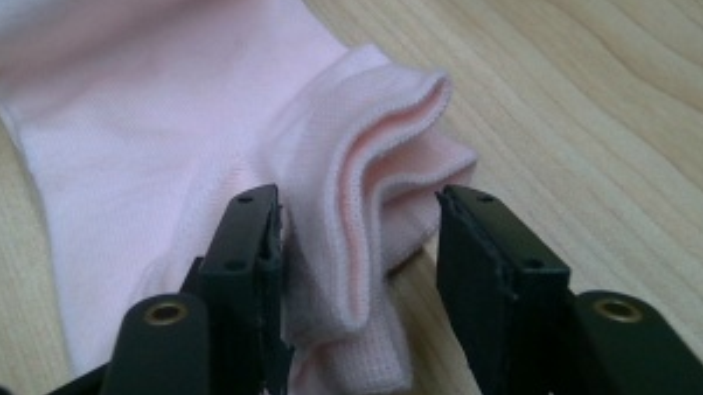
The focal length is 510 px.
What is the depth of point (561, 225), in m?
0.116
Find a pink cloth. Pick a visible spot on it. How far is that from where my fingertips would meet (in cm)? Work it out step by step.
Where the fingertips would meet: pixel (357, 221), depth ~ 11.2 cm
Pink cloth: pixel (122, 22), depth ~ 11.2 cm
Ahead = object depth - fingertip depth = 11.2 - 11.2 = 0.0 cm
Right of the fingertips ~ -5.2 cm
Down from the fingertips ~ -4.4 cm
Straight-line distance = sqrt(ahead**2 + right**2 + down**2) = sqrt(0.0**2 + (-5.2)**2 + (-4.4)**2) = 6.8 cm
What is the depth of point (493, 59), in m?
0.137
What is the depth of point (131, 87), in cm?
11.8
